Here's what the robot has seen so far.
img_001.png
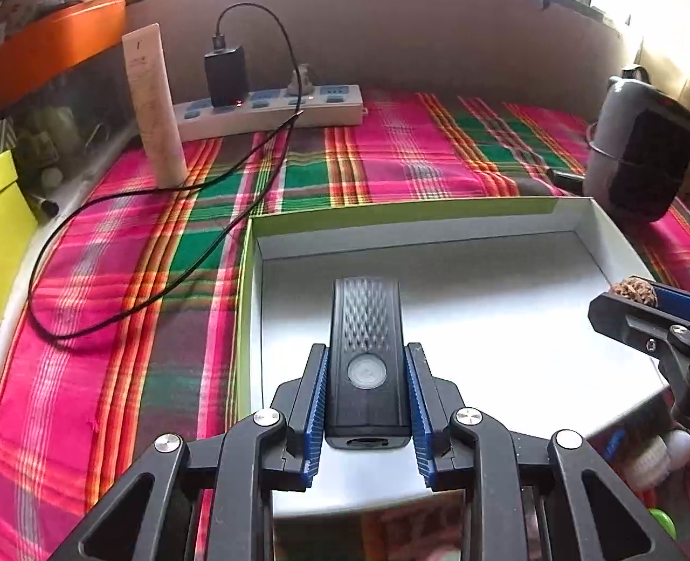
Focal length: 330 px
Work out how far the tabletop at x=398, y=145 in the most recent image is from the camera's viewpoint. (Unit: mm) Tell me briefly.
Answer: I'd estimate 298 mm.
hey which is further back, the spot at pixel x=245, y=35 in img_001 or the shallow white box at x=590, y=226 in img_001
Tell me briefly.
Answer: I think the spot at pixel x=245, y=35 in img_001.
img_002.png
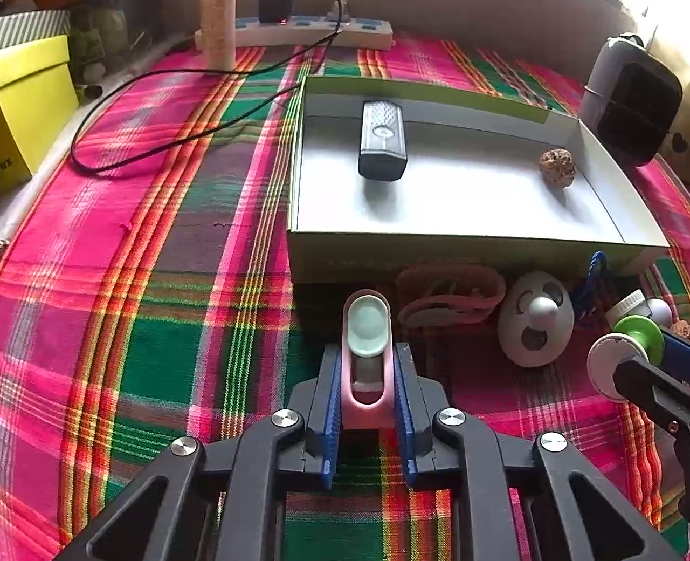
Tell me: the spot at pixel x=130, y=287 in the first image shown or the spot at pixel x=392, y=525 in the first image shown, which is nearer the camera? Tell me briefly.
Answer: That would be the spot at pixel x=392, y=525 in the first image shown.
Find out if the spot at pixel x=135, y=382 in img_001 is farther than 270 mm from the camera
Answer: nope
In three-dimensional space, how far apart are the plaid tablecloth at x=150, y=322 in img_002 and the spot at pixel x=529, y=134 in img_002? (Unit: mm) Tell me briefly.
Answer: I get 303 mm.
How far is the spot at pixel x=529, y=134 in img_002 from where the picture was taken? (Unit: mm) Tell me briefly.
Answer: It's about 234 mm away.
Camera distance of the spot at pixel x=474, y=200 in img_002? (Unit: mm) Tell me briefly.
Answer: 188 mm or so.
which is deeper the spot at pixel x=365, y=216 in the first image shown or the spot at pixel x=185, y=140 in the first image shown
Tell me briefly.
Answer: The spot at pixel x=185, y=140 in the first image shown, I'd say.
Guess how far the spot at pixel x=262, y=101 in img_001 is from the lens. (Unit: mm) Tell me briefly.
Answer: Close to 326 mm.
